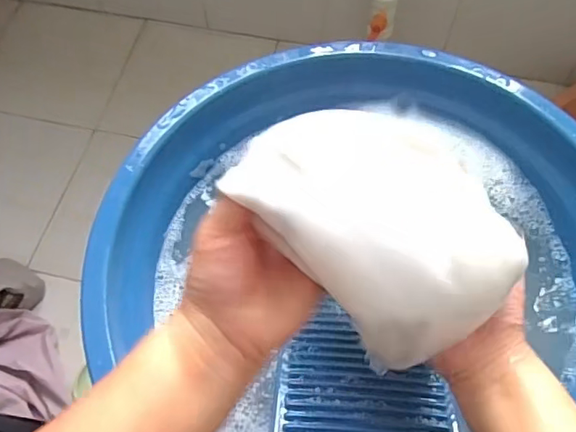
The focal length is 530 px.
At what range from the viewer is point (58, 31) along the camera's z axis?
3.928 feet

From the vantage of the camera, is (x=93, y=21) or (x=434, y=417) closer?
(x=434, y=417)

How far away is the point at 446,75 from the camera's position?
56.9 cm

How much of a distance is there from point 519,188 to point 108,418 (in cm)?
46.2

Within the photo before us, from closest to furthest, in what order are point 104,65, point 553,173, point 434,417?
1. point 434,417
2. point 553,173
3. point 104,65

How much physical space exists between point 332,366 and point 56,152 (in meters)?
0.774

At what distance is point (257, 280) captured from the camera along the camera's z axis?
11.14 inches

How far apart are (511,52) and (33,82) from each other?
988 mm

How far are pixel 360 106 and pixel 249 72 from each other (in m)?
0.133

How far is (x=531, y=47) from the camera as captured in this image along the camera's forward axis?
1038mm

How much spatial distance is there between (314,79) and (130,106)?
62.5 cm

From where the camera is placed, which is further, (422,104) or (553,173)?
(422,104)

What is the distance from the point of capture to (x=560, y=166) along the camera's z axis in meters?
0.528

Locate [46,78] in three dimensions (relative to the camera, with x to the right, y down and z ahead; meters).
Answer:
(-0.518, -0.294, 1.138)

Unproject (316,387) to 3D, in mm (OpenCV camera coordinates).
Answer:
(25, 148, 459)

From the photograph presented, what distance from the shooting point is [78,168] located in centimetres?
102.1

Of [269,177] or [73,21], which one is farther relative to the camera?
[73,21]

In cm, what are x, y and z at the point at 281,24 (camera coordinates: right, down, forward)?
(-1.2, -38.7, 107.2)

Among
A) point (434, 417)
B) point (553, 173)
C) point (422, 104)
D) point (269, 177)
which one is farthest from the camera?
point (422, 104)

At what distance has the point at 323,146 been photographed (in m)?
0.269

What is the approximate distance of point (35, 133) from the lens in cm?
103.5

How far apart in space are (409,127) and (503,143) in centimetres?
32.1

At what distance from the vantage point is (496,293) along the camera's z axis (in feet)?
1.020
